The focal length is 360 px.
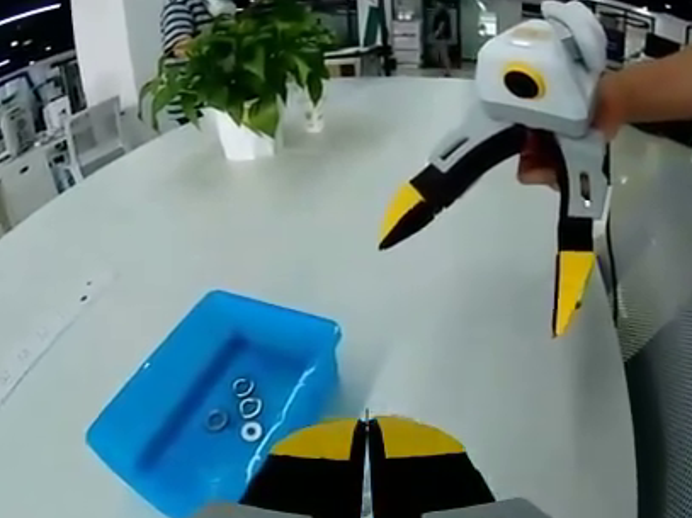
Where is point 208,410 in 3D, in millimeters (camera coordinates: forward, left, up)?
(246, 107, -116)

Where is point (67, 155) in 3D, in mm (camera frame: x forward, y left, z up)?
(1787, 1870, 678)

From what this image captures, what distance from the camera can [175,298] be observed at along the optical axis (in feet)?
1.195

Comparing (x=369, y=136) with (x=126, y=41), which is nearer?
(x=369, y=136)

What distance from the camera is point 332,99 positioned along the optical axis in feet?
3.885

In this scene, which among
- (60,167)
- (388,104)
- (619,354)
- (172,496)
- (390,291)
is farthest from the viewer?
(60,167)

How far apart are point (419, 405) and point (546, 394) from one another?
100mm

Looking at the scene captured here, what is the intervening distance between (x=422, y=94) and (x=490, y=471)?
1.243m

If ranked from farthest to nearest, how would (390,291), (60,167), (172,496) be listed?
1. (60,167)
2. (390,291)
3. (172,496)

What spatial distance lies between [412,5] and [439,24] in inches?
22.50

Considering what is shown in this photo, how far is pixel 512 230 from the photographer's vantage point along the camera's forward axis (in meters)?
0.412

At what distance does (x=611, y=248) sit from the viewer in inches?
13.86

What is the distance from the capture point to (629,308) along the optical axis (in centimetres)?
29.7

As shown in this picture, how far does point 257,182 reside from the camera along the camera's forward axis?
598 millimetres

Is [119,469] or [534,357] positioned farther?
[534,357]

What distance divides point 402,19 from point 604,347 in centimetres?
649.0

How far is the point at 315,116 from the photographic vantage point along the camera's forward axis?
78.8 centimetres

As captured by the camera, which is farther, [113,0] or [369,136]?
[113,0]

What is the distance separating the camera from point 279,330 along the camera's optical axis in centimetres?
27.0

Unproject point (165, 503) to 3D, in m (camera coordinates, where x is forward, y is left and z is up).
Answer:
(0.145, 0.101, -0.134)

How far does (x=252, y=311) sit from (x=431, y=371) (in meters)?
0.147

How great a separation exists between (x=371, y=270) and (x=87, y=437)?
0.304m

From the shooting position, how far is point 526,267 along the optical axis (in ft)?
1.154
